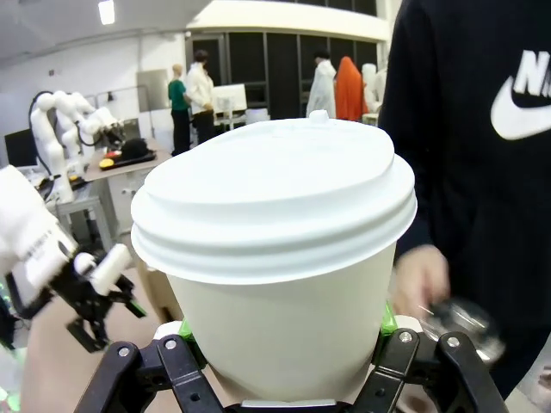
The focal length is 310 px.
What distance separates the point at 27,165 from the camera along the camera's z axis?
2.233m

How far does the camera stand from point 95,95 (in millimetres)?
5004

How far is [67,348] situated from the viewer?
52.6 cm

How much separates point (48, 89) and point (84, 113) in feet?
12.977

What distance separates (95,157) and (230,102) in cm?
298.8

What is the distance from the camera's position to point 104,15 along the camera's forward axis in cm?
344.3

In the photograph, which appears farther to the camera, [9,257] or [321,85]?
[321,85]

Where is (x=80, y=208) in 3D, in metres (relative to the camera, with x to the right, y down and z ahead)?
(-1.277, -0.033, 1.778)

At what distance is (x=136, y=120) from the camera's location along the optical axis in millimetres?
5594

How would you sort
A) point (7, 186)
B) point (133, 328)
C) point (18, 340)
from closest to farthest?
point (7, 186), point (133, 328), point (18, 340)

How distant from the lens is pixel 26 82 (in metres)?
4.134

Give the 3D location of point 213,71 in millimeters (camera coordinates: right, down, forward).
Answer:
(-1264, -2906, 5893)

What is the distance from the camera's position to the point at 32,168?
7.395 ft

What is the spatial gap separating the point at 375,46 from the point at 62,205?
8.209 metres

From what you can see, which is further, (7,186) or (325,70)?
(325,70)

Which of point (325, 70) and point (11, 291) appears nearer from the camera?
point (11, 291)

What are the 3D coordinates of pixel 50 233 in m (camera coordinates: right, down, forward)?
(-0.312, 0.028, 0.355)

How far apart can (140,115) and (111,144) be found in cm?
422.4

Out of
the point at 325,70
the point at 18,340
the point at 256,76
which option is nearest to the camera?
the point at 18,340

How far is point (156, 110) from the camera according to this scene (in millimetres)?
5747

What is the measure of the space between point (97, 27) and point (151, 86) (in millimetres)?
1714

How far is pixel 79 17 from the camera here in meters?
3.288

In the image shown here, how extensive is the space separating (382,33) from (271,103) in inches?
145.31
